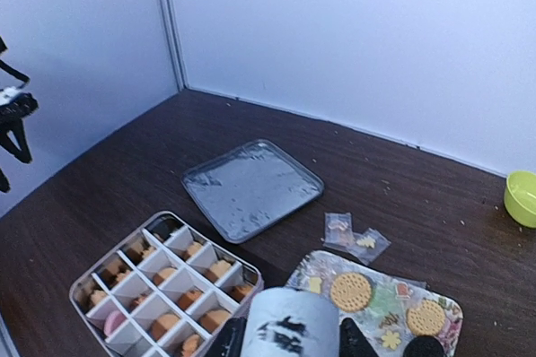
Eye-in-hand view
Does the golden cookie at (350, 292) fail to be nearer the lens than the white cylinder at (291, 343)? yes
Should a planner that only sees the right half of the picture be able to grasp the golden cookie? yes
Which half of the photo could you skip when looking for the golden cookie, left or right? left
